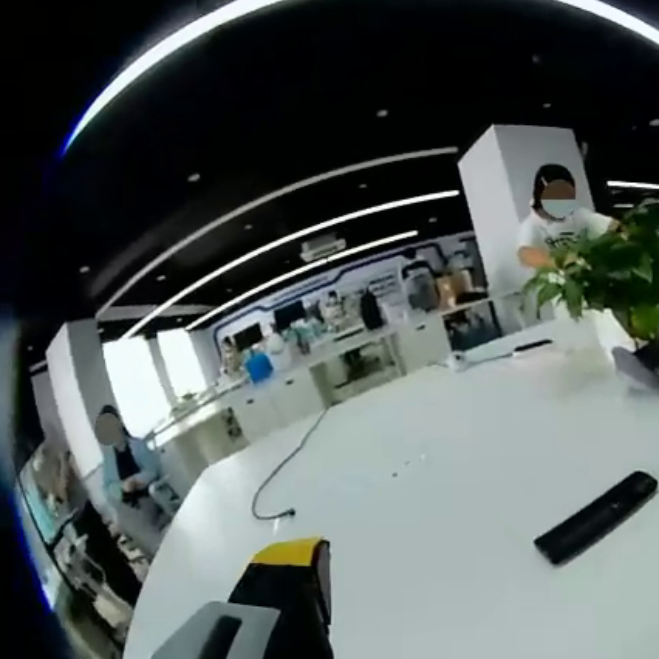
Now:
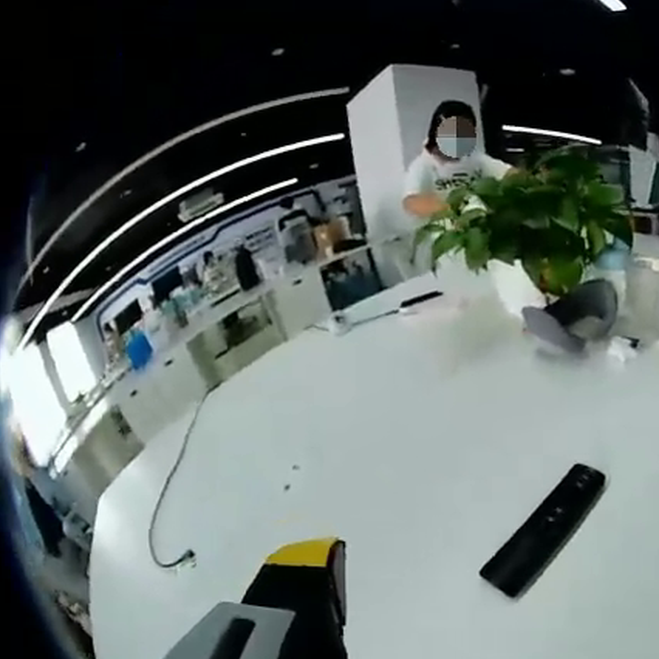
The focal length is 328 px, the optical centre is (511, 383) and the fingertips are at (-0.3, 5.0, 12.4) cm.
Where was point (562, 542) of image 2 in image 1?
[609, 527]
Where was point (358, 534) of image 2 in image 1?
[441, 512]
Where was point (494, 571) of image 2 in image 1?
[546, 543]
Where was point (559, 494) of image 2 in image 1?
[616, 492]
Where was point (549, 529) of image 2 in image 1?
[601, 517]
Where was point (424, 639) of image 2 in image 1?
[473, 589]
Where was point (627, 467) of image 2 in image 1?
out of view
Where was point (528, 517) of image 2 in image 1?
[586, 506]
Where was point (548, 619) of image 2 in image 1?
[585, 588]
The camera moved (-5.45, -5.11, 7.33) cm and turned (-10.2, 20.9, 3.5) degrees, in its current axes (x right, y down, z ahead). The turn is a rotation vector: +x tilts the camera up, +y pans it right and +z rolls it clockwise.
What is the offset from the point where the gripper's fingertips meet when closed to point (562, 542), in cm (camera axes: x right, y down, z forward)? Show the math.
Same point in image 1: (609, 527)
Lens distortion: noticeable, but triangulation still works here
Without the rotation = (609, 527) rotated by (10.2, -20.9, -3.5) degrees = (490, 455)
Disparity in y = 455 - 542 = -87 px
Pixels from centre = 455 - 383 = 72 px
Depth = (focal length * move down - pixels from centre * move ahead) / disparity = (328 * (-5.11) - 72 * 7.33) / (-87) = (-1676.08 - 527.76) / (-87) = -2203.84 / (-87) = 25.3 cm
Right of the camera: about 4.4 cm
Down from the camera: about 13.5 cm
Offset = (right, down, depth) - fingertips = (4.4, 13.5, 25.3) - (-0.3, 5.0, 12.4) = (4.7, 8.5, 12.9) cm
Between the fingers? no
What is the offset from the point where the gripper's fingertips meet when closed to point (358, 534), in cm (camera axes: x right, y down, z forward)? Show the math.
Same point in image 1: (441, 512)
Lens distortion: too large to triangulate
Estimated depth: about 28.7 cm
Right of the camera: about -15.9 cm
Down from the camera: about 15.7 cm
Offset = (right, down, depth) - fingertips = (-15.9, 15.7, 28.7) - (-0.3, 5.0, 12.4) = (-15.6, 10.7, 16.3) cm
Between the fingers? no
